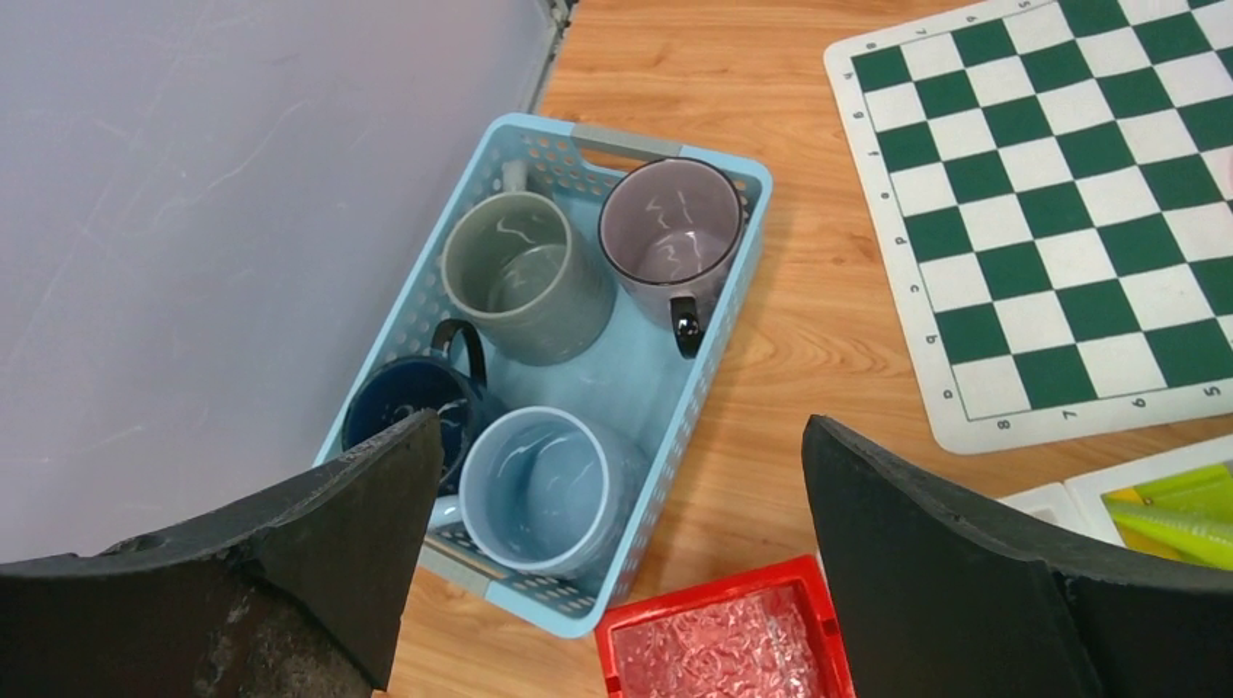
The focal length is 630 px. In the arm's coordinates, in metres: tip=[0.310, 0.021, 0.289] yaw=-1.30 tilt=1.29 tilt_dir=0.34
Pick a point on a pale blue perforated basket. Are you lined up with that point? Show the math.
Pale blue perforated basket: at (631, 386)
Going straight down, the gripper lands at: (731, 543)
Error right in the image: about -0.063 m
Error up in the image: about 0.108 m
Image right, in the arm's axes = (cos(yaw), sin(yaw)) = (cos(-1.30), sin(-1.30)) = (0.267, -0.964)
Image up, in the arm's axes = (-sin(yaw), cos(yaw)) = (0.964, 0.267)
Move = error right * image right + error up * image up = -0.063 * (0.267, -0.964) + 0.108 * (0.964, 0.267) = (0.087, 0.090) m
New position = tip + move = (0.310, 0.021) + (0.087, 0.090) = (0.397, 0.111) m
Length of the move = sqrt(0.087^2 + 0.090^2) = 0.125 m
Lined up (within 0.02 m)? 0.125 >= 0.02, so no
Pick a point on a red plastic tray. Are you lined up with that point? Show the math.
Red plastic tray: at (798, 573)
Going straight down, the gripper lands at: (731, 543)
Error right in the image: about 0.039 m
Error up in the image: about -0.022 m
Image right, in the arm's axes = (cos(yaw), sin(yaw)) = (cos(-1.30), sin(-1.30)) = (0.267, -0.964)
Image up, in the arm's axes = (-sin(yaw), cos(yaw)) = (0.964, 0.267)
Move = error right * image right + error up * image up = 0.039 * (0.267, -0.964) + (-0.022) * (0.964, 0.267) = (-0.011, -0.043) m
New position = tip + move = (0.310, 0.021) + (-0.011, -0.043) = (0.299, -0.022) m
Length of the move = sqrt((-0.011)^2 + (-0.043)^2) = 0.044 m
Lined up (within 0.02 m)? 0.044 >= 0.02, so no
